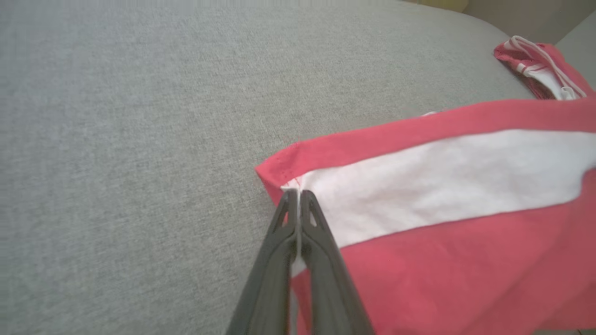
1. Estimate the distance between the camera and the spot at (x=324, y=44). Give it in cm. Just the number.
21.0
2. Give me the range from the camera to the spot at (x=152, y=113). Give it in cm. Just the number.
13.3
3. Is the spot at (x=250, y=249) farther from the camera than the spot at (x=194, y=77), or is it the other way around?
spot at (x=194, y=77)
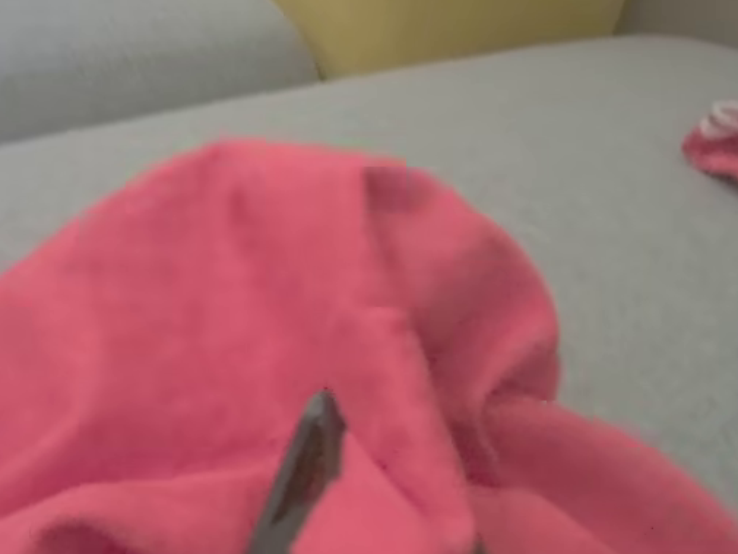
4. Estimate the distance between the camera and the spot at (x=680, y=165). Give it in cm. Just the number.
37.2
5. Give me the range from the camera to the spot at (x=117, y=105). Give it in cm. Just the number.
50.5
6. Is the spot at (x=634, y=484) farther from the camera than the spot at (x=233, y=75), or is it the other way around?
spot at (x=233, y=75)
